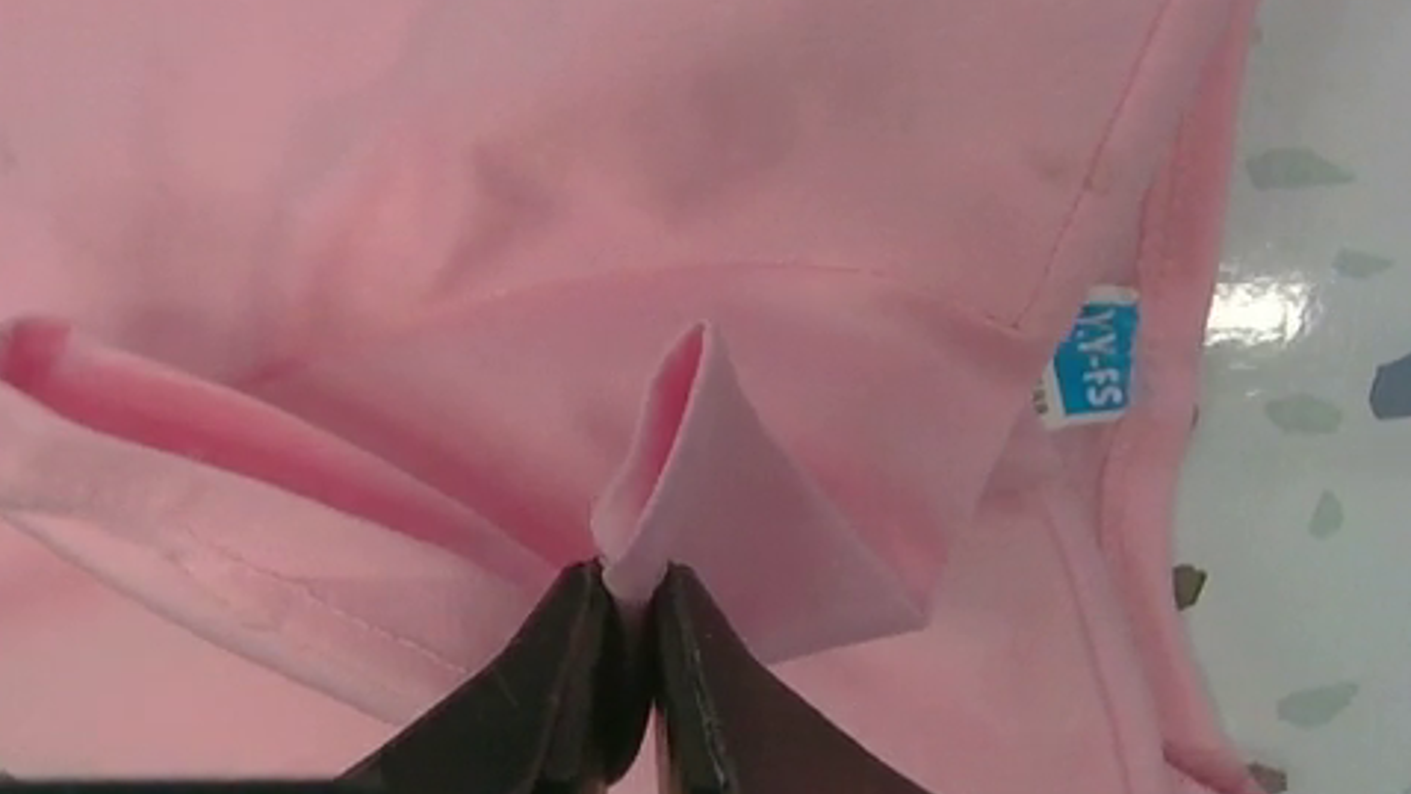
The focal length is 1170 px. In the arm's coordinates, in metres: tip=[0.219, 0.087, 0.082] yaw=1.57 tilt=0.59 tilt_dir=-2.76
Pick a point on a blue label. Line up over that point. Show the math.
Blue label: at (1090, 352)
Where the gripper would land: (727, 417)
Gap right in the picture ≈ 0.062 m
Gap up in the picture ≈ 0.016 m
Picture right, in the arm's axes = (cos(yaw), sin(yaw)) = (cos(1.57), sin(1.57)) = (0.001, 1.000)
Picture up, in the arm's axes = (-sin(yaw), cos(yaw)) = (-1.000, 0.001)
Move = gap right × picture right + gap up × picture up = 0.062 × (0.001, 1.000) + 0.016 × (-1.000, 0.001) = (-0.016, 0.062) m
New position = tip + move = (0.219, 0.087) + (-0.016, 0.062) = (0.203, 0.149) m
Distance to move = √((-0.016)² + 0.062²) = 0.064 m
Lined up before the move (within 0.02 m)? 0.064 ≥ 0.02, so no
